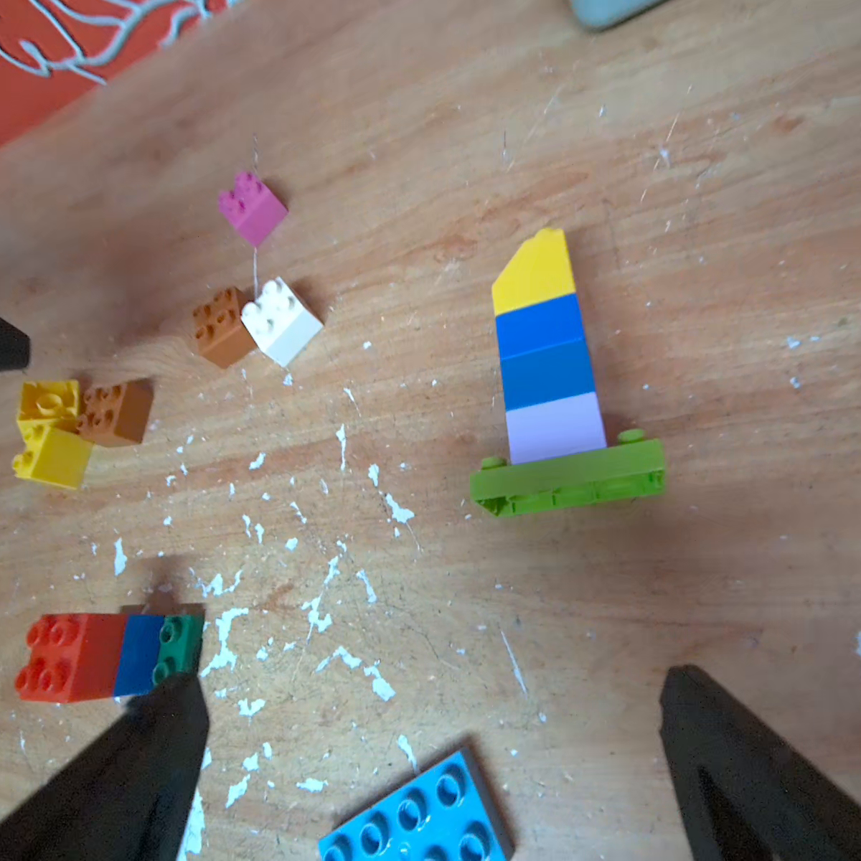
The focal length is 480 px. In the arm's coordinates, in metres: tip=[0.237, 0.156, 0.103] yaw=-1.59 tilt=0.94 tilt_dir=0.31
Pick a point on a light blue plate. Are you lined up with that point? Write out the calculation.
Light blue plate: pixel (421, 816)
Where the gripper would land if lowered vertically: (538, 671)
Offset right in the picture ≈ -0.039 m
Offset up in the picture ≈ -0.041 m
Picture right, in the arm's axes = (cos(yaw), sin(yaw)) = (cos(-1.59), sin(-1.59)) = (-0.019, -1.000)
Picture up, in the arm's axes = (-sin(yaw), cos(yaw)) = (1.000, -0.019)
Move = offset right × picture right + offset up × picture up = -0.039 × (-0.019, -1.000) + (-0.041) × (1.000, -0.019) = (-0.040, 0.040) m
New position = tip + move = (0.237, 0.156) + (-0.040, 0.040) = (0.197, 0.196) m
Distance to move = √((-0.040)² + 0.040²) = 0.057 m
Lined up (within 0.02 m)? 0.057 ≥ 0.02, so no
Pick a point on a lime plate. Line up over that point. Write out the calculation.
Lime plate: pixel (571, 478)
Where the gripper would land if lowered vertically: (538, 671)
Offset right in the picture ≈ 0.022 m
Offset up in the picture ≈ 0.056 m
Picture right, in the arm's axes = (cos(yaw), sin(yaw)) = (cos(-1.59), sin(-1.59)) = (-0.019, -1.000)
Picture up, in the arm's axes = (-sin(yaw), cos(yaw)) = (1.000, -0.019)
Move = offset right × picture right + offset up × picture up = 0.022 × (-0.019, -1.000) + 0.056 × (1.000, -0.019) = (0.056, -0.023) m
New position = tip + move = (0.237, 0.156) + (0.056, -0.023) = (0.293, 0.133) m
Distance to move = √(0.056² + (-0.023)²) = 0.061 m
Lined up already (within 0.02 m)? 0.061 ≥ 0.02, so no
